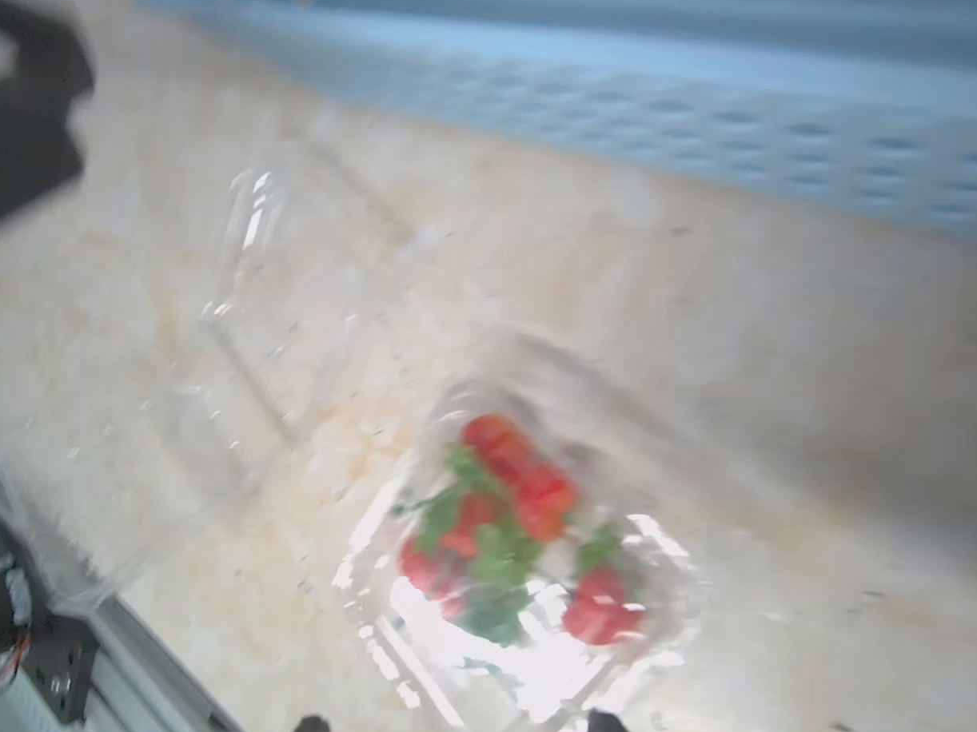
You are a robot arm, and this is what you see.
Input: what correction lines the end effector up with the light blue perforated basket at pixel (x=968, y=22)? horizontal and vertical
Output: About 122 millimeters right and 108 millimeters up.
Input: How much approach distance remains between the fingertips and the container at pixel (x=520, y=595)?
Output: I'd say 88 millimeters.
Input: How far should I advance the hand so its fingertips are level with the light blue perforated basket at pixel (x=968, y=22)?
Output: 95 millimeters along the approach axis.
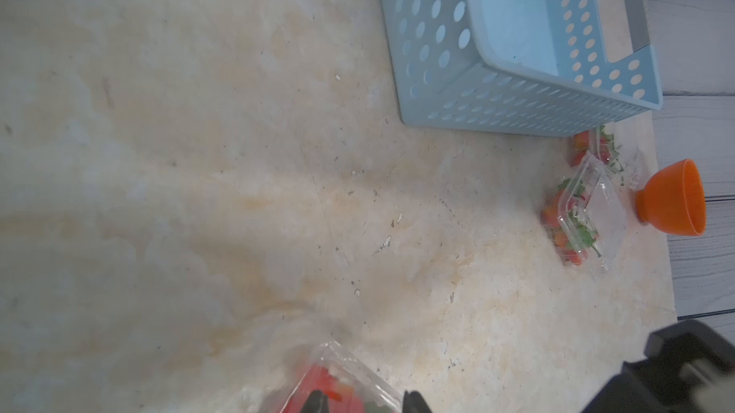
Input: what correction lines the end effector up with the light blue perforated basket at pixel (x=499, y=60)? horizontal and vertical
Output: About 79 millimeters right and 104 millimeters up.
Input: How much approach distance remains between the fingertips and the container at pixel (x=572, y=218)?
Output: I'd say 205 millimeters.
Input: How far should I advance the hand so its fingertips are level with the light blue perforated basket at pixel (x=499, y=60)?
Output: 110 millimeters along the approach axis.
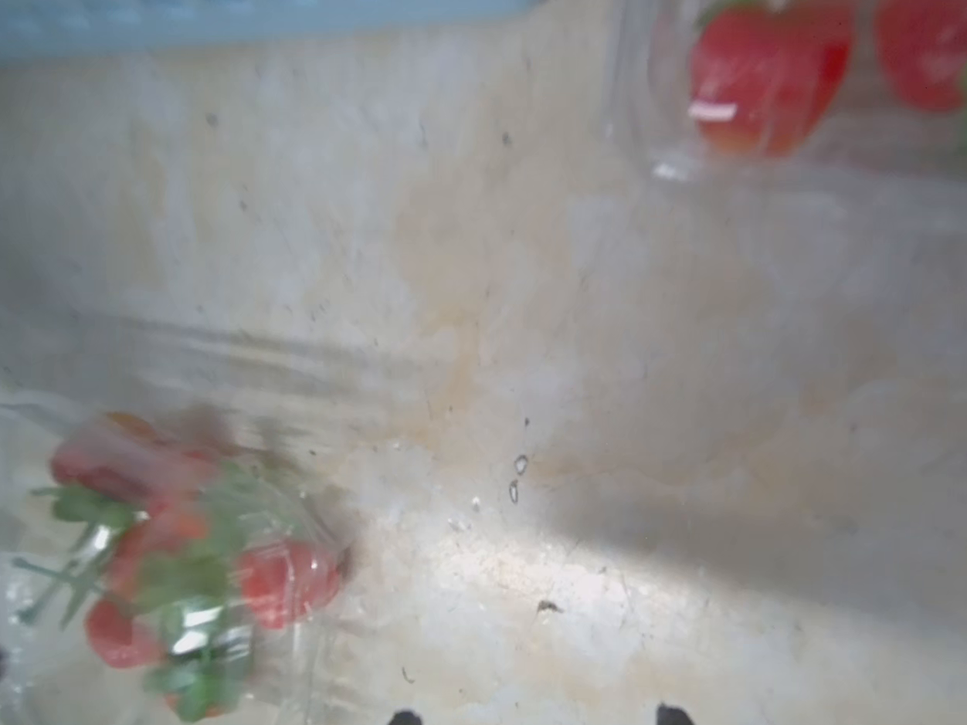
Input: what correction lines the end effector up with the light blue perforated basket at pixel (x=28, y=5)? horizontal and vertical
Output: About 104 millimeters left and 110 millimeters up.
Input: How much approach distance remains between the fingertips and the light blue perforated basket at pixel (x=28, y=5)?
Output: I'd say 64 millimeters.
